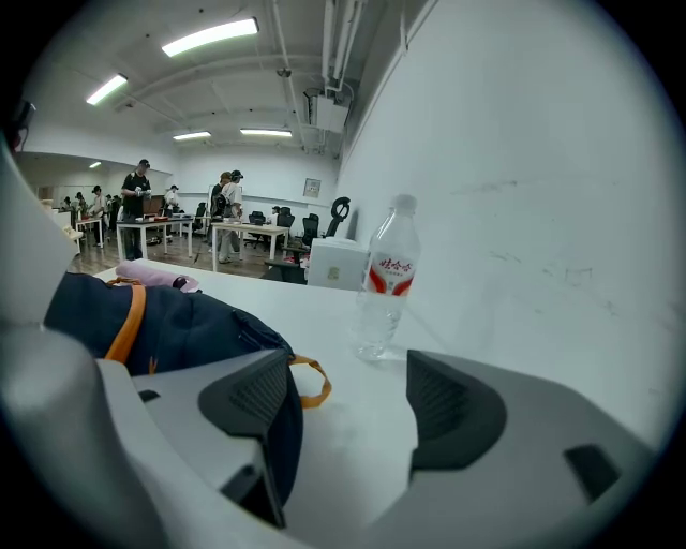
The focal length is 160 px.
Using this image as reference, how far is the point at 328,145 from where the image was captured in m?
3.78

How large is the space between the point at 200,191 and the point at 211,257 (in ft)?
10.00

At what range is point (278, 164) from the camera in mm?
3946

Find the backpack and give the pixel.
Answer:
[162, 322]

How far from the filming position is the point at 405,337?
288 mm

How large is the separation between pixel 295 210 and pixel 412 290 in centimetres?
474.0

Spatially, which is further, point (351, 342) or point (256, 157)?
point (256, 157)

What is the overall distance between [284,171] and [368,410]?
520.6cm

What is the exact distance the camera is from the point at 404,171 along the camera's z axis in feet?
1.73

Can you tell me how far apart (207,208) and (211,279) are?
5827mm

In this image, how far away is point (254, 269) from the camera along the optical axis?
2648mm

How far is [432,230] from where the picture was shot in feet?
1.19

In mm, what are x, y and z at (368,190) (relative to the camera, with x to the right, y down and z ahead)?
(183, -550, 1013)

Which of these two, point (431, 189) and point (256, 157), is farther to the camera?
point (256, 157)

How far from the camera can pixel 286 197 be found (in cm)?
433.4

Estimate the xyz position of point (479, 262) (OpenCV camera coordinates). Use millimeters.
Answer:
(235, -16, 224)

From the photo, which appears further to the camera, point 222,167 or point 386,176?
point 222,167

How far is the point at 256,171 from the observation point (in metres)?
3.92
